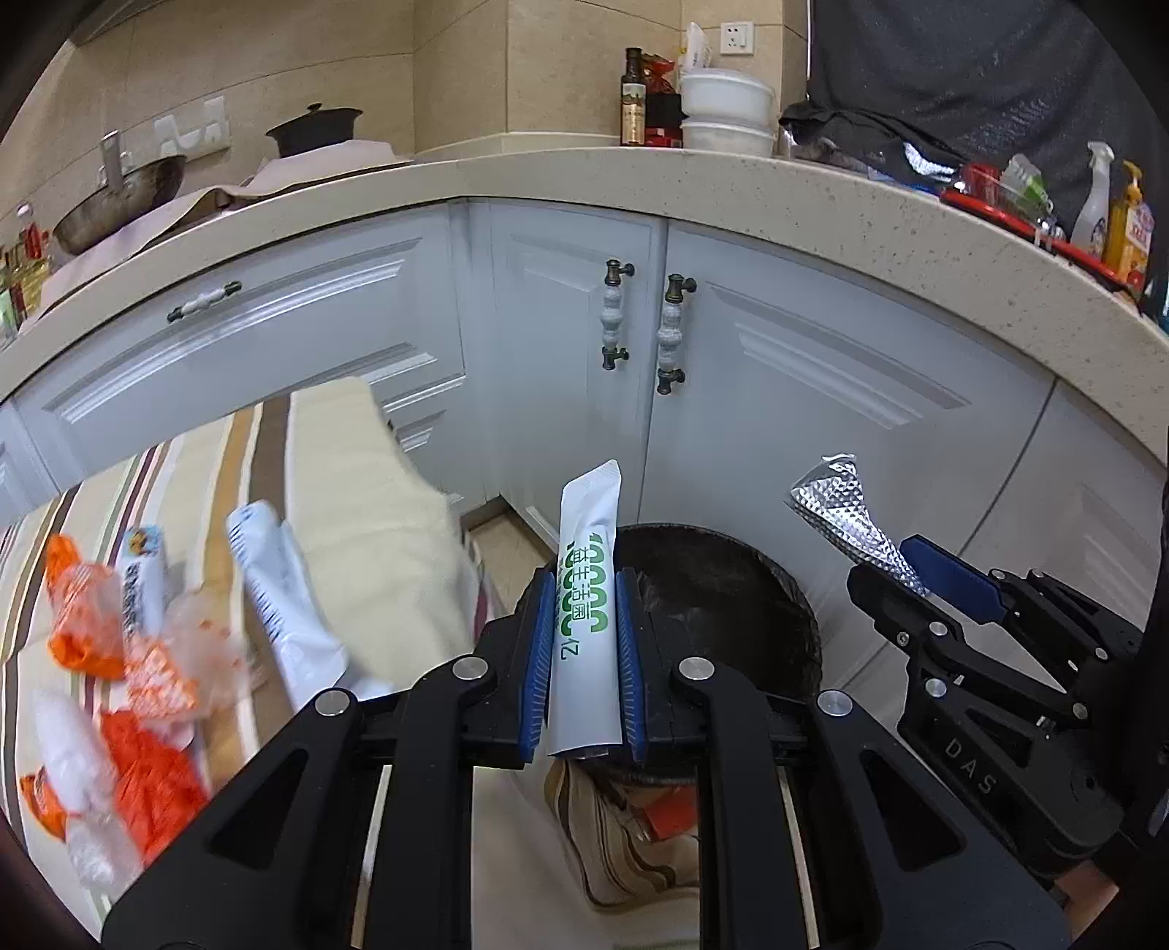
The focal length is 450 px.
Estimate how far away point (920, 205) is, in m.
0.17
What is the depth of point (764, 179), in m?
0.24
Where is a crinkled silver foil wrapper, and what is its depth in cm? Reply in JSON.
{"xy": [830, 496], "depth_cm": 15.8}
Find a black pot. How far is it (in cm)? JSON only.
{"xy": [322, 126], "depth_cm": 53.2}
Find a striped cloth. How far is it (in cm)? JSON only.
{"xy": [400, 592], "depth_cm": 18.5}
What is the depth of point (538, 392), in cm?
66.1
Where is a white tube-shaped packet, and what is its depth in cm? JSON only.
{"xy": [586, 690], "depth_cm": 9.4}
